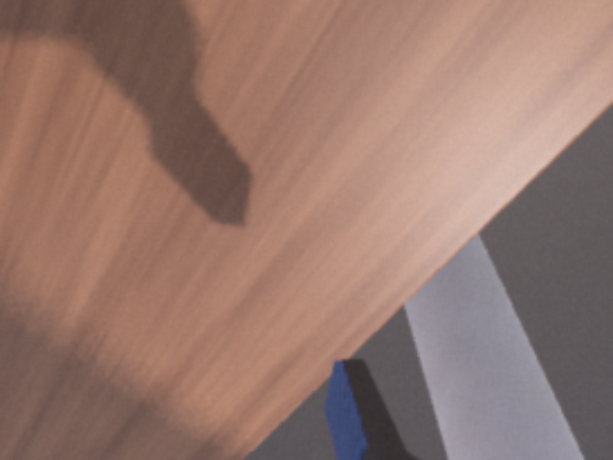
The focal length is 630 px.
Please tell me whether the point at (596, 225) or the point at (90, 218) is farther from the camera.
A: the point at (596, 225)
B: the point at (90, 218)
A
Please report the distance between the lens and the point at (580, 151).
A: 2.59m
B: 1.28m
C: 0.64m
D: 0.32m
B
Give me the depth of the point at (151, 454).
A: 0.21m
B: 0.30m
A
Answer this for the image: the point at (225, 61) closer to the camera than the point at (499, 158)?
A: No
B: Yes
B
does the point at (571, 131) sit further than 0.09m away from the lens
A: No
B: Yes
B
